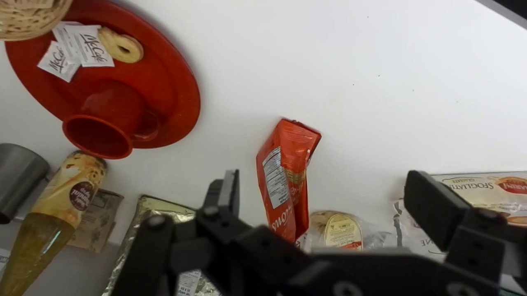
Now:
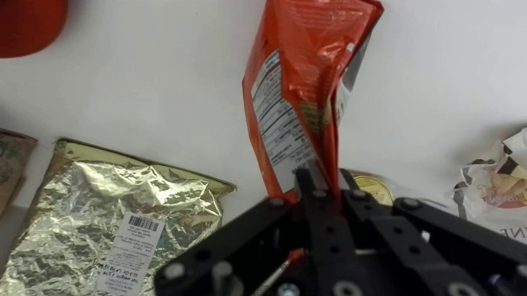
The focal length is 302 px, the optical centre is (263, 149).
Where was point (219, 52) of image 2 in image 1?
[254, 144]
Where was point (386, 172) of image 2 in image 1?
[353, 210]
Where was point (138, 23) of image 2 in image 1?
[217, 132]
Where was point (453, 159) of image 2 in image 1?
[387, 198]
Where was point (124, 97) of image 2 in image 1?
[196, 167]
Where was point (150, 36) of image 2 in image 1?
[221, 137]
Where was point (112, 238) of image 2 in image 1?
hidden
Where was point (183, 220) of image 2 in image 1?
hidden
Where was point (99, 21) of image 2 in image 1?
[198, 131]
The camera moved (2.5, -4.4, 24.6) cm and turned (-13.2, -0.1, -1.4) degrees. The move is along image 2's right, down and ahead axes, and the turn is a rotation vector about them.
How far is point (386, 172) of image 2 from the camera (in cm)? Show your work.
In image 1: (353, 210)
Lens distortion: small
Corrected for the turn = (353, 210) rotated by (13.2, 0.1, 1.4) degrees = (351, 142)
Parallax in x = 351 - 386 = -35 px
Pixels from centre = 351 - 263 = 88 px
Depth = (focal length × move right - pixels from centre × move ahead) / parallax = (302 × 2.5 - 88 × 24.6) / (-35) = (755 - 2164.8) / (-35) = -1409.8 / (-35) = 40.3 cm
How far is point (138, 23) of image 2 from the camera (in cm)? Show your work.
In image 1: (217, 132)
Lens distortion: small
Corrected for the turn = (217, 132) rotated by (13.2, 0.1, 1.4) degrees = (217, 59)
Parallax in x = 217 - 138 = 79 px
Pixels from centre = 217 - 263 = -46 px
Depth = (focal length × move right - pixels from centre × move ahead) / parallax = (302 × 2.5 - (-46) × 24.6) / 79 = (755 - (-1131.6)) / 79 = 1886.6 / 79 = 23.9 cm
